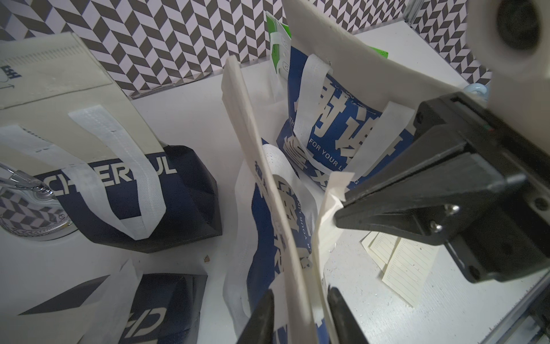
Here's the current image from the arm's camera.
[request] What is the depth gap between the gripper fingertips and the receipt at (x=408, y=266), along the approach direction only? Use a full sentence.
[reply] The along-axis distance from the fingertips to the receipt at (x=408, y=266) works out to 7 inches.
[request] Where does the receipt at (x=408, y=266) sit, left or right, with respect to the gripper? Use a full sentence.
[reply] The side of the gripper that the receipt at (x=408, y=266) is on is the right.
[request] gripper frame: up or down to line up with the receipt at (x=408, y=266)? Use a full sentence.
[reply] To aim directly at the receipt at (x=408, y=266), the end effector must shift, in its own frame, down.
